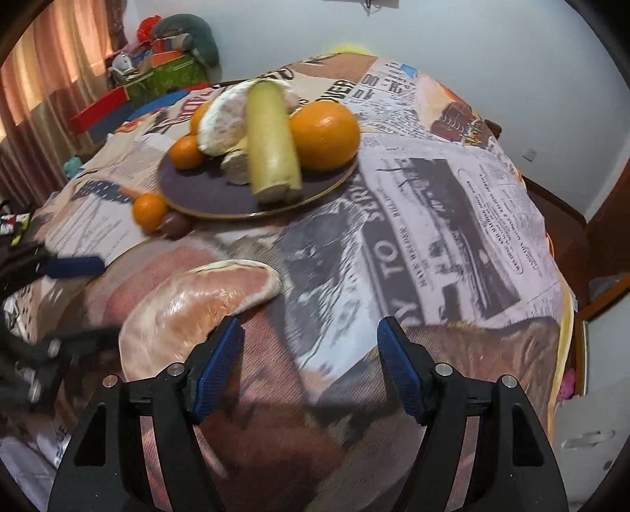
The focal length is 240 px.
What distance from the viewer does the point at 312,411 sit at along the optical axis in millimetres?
99

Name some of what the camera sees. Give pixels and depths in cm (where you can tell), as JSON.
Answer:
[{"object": "curtain", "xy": [47, 79]}, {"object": "pink peeled pomelo wedge", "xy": [189, 311], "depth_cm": 11.0}, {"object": "long yellow-green fruit", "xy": [272, 142], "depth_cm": 14.7}, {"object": "dark round plate", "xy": [205, 197], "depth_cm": 18.5}]

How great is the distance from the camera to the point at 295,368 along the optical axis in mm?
111

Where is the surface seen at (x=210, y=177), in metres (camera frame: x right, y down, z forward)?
(-0.091, -0.078, 0.205)

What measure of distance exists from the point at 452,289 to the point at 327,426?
0.381ft

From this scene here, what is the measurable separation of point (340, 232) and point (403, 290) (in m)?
0.056

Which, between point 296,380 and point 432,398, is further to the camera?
point 296,380

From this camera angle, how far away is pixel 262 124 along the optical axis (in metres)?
0.152

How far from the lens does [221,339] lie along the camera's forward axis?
0.093 m

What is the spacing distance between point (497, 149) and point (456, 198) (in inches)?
11.93

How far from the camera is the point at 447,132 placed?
0.949ft

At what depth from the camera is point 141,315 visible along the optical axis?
10.4 centimetres

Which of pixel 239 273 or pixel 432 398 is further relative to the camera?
pixel 239 273

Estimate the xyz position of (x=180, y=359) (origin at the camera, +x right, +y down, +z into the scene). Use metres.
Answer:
(-0.061, 0.047, 0.098)

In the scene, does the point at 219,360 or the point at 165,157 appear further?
the point at 165,157

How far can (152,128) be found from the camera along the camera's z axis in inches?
10.92

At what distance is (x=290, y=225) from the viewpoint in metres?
0.167

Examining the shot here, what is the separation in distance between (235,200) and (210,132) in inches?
2.75
